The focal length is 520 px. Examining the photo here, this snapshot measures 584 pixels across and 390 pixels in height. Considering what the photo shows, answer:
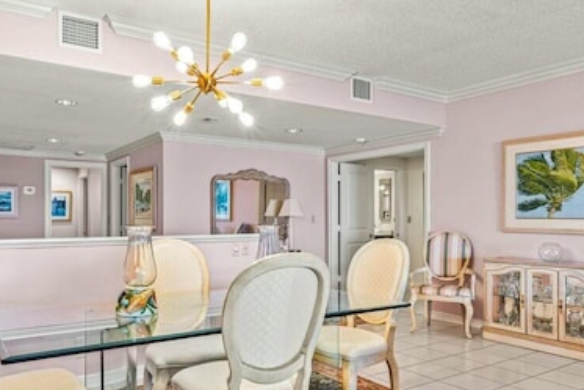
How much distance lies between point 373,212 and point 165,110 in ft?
12.0

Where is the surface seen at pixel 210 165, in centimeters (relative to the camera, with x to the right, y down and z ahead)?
(-103, -37, 645)

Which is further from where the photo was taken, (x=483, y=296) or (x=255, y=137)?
(x=255, y=137)

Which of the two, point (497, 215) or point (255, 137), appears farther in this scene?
point (255, 137)

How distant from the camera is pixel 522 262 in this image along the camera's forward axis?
15.2 feet

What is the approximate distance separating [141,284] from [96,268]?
126 centimetres

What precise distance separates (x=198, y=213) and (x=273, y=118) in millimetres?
1932

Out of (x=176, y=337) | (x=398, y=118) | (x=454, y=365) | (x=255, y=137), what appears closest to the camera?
(x=176, y=337)

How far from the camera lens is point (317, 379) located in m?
3.16

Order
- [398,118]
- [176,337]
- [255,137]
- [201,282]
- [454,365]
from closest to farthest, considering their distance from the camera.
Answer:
[176,337] → [201,282] → [454,365] → [398,118] → [255,137]

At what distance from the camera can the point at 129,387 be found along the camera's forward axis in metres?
2.27

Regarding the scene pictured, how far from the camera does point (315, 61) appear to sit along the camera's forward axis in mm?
4196

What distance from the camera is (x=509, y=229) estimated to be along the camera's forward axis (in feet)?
16.3

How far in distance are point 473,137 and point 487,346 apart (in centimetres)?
204

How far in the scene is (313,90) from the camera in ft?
14.3

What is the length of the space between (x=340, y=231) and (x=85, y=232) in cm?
463

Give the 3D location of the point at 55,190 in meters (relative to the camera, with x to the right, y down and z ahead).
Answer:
(-4.16, -0.08, 8.79)

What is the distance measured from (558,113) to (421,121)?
117cm

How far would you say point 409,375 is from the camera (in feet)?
12.2

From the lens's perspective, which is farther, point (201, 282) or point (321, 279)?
point (201, 282)

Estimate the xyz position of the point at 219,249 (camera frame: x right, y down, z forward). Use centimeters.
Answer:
(-57, 44, 402)

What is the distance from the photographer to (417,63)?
14.4ft

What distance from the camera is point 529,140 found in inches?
191
